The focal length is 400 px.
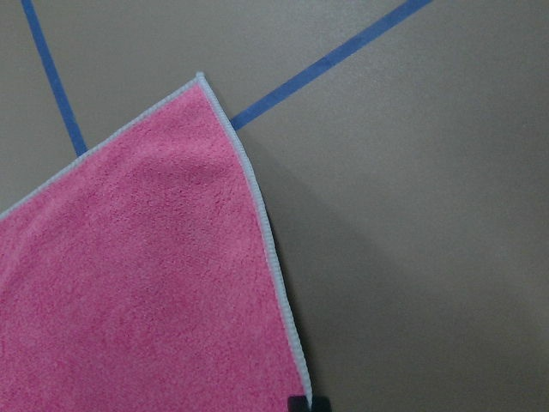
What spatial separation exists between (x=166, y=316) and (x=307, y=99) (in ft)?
0.560

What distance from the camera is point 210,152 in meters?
0.276

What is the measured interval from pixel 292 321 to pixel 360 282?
0.046 meters

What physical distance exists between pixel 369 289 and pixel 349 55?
0.154 meters

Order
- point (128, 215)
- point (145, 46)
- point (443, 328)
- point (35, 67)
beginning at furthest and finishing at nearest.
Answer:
point (35, 67) > point (145, 46) > point (128, 215) > point (443, 328)

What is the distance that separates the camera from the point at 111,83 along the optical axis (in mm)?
324

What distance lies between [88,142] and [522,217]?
1.005ft

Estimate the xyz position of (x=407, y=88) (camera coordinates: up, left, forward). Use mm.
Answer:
(73, -84, 248)

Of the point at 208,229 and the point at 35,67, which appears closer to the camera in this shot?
the point at 208,229

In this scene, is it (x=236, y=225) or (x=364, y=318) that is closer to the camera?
(x=364, y=318)

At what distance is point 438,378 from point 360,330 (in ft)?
0.149

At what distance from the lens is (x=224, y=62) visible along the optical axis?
0.295m

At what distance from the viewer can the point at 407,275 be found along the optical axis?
0.223m

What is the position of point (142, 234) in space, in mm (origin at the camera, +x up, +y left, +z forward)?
(-21, 92, 277)

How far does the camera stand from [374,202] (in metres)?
0.238

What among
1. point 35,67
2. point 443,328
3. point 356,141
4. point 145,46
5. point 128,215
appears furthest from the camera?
point 35,67

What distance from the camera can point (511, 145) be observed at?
22.3 centimetres

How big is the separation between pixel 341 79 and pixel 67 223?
227mm

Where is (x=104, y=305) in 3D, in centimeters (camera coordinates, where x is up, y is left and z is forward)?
(-7.0, 11.8, 27.3)

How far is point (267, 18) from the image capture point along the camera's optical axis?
0.960 ft

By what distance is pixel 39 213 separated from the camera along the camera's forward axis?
1.018 ft

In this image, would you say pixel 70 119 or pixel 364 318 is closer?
pixel 364 318

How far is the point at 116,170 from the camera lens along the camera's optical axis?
29.7 centimetres
